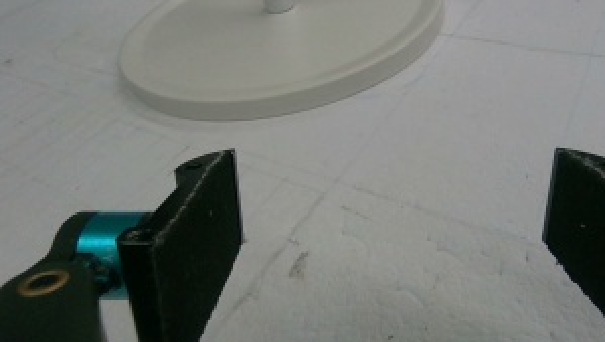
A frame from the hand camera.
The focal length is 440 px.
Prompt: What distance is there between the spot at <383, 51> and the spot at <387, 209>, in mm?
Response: Approximately 96 millimetres

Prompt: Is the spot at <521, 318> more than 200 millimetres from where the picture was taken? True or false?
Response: False

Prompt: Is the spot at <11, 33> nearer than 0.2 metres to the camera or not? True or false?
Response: False

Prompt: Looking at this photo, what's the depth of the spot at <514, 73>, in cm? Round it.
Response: Approximately 20 centimetres

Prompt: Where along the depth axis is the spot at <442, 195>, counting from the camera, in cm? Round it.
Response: Approximately 16 centimetres

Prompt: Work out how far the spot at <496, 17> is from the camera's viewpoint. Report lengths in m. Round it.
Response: Approximately 0.25 metres

